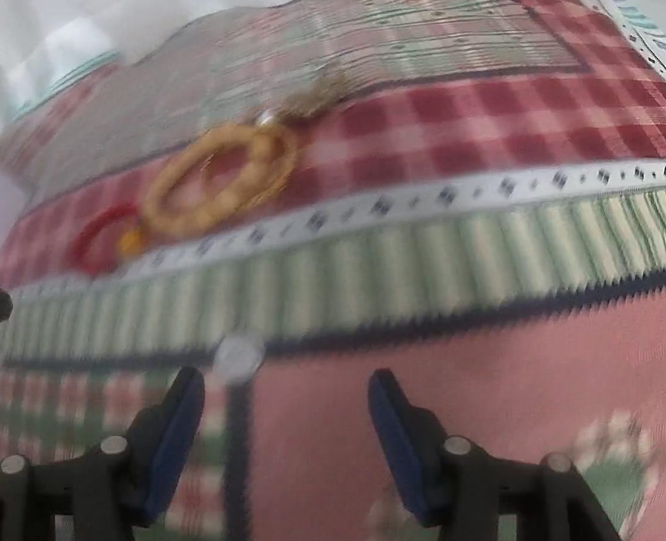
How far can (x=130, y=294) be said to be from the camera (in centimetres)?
19.4

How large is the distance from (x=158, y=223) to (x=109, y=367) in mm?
92

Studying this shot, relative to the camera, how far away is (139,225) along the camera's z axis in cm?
20.7

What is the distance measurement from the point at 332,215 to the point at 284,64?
0.546 feet

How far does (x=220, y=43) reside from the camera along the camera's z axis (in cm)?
31.2

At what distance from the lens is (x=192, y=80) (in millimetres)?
290

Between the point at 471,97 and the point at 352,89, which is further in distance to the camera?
the point at 352,89

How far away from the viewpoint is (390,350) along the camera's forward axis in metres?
0.147

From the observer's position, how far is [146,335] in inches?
6.99

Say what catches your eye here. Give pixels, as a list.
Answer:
- red bracelet (85, 239)
- wooden bracelet (197, 224)

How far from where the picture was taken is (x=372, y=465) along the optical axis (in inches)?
5.03

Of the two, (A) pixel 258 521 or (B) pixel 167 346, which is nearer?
(A) pixel 258 521

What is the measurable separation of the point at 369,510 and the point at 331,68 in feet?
0.902

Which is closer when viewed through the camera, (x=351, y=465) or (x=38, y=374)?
(x=351, y=465)

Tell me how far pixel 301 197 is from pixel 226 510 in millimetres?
160

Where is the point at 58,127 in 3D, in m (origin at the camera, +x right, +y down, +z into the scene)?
(-0.355, -0.196, 0.350)

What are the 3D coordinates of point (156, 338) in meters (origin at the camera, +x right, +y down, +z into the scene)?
(-0.094, 0.037, 0.175)

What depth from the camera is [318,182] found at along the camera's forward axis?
194mm
